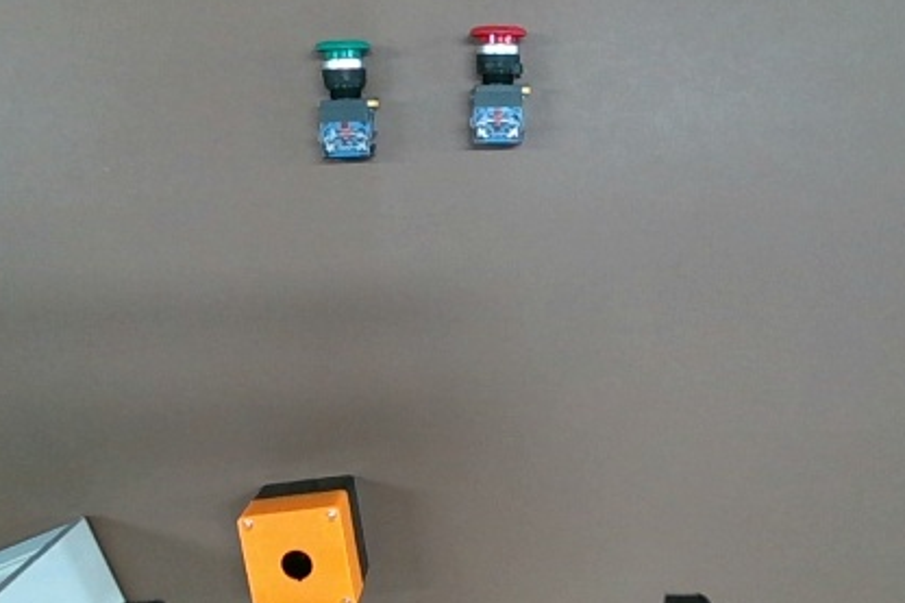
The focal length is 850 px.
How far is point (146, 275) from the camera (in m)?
0.615
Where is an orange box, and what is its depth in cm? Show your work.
Position in the image: (301, 530)
Opposite edges: (245, 556), (362, 542)
Apparent size = sqrt((362 - 245)^2 + (556 - 542)^2) = 118 px
Physical size: about 8.1 cm
Distance from the camera = focal length * physical size / apparent size = 850 * 8.1 / 118 = 58.3 cm
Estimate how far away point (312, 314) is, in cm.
61.7
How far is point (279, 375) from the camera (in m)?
0.625
